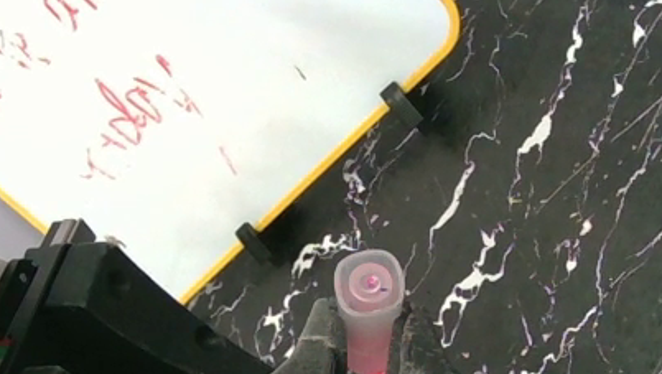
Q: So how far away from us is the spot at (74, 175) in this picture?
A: 54.6 cm
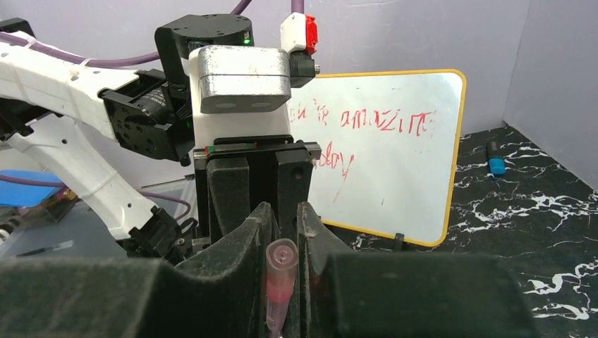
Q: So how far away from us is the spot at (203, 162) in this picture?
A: 17.7 cm
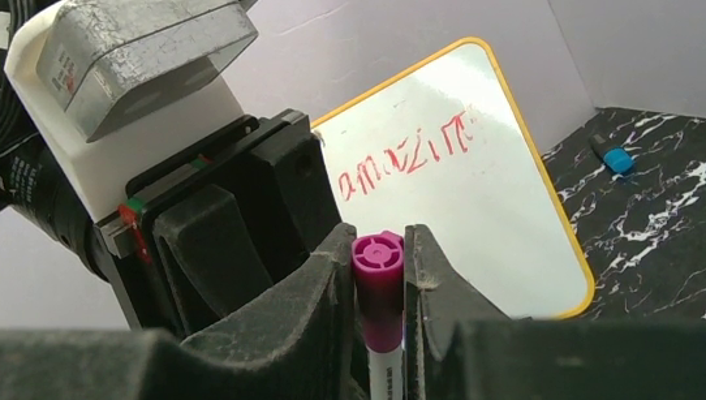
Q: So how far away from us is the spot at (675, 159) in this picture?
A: 61.2 cm
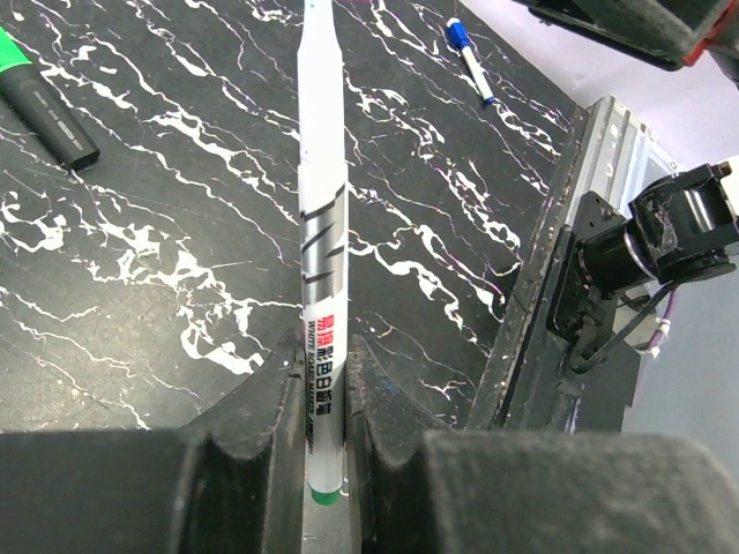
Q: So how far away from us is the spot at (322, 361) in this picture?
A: 11.3 cm
